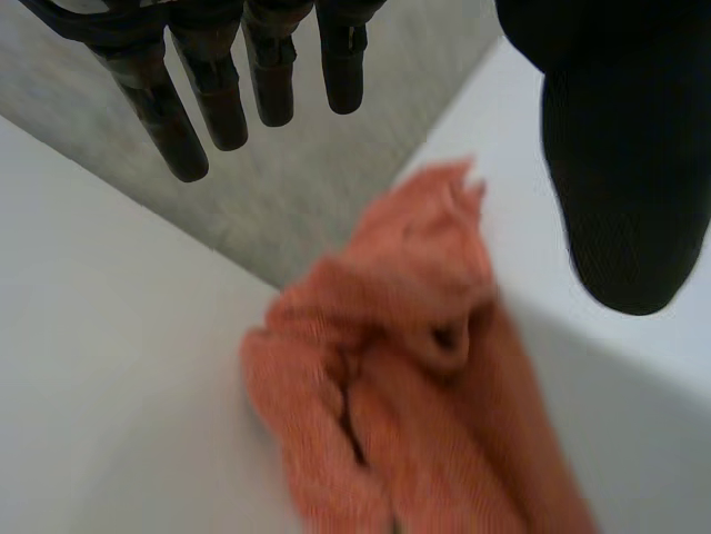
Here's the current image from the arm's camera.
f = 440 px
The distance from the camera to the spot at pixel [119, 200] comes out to 45.6cm.
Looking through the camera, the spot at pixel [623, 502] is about 14.8cm away.
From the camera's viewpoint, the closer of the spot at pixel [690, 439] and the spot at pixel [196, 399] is the spot at pixel [690, 439].
